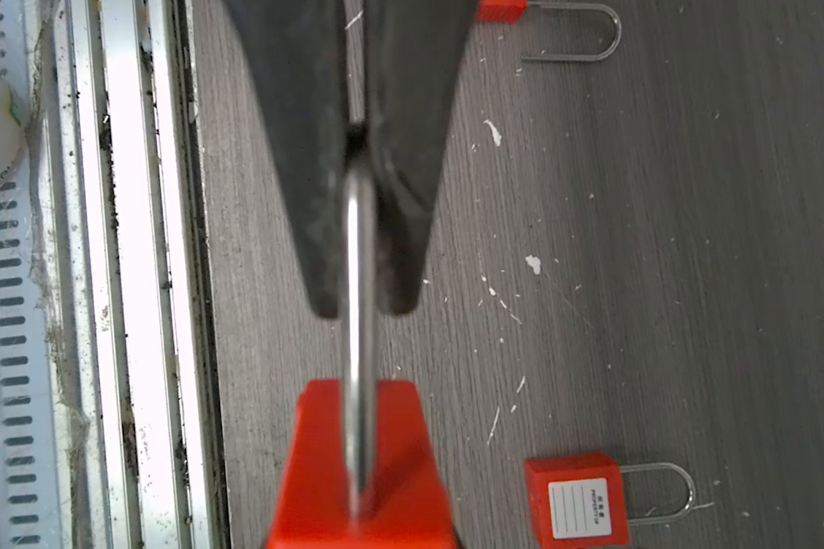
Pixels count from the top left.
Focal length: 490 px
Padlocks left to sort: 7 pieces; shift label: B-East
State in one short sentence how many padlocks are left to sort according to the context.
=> There are 7 pieces left to sort.
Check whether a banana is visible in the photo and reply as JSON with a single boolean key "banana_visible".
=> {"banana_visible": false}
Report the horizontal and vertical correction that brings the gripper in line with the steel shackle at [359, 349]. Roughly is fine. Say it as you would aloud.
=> Right by zero centimetres / up by five centimetres
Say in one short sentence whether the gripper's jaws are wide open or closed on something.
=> The gripper is closed on something.
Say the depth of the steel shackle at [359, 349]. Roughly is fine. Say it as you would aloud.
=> Six centimetres
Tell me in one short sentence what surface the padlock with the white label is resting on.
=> The padlock with the white label is on a dark grey wood-grain surface.
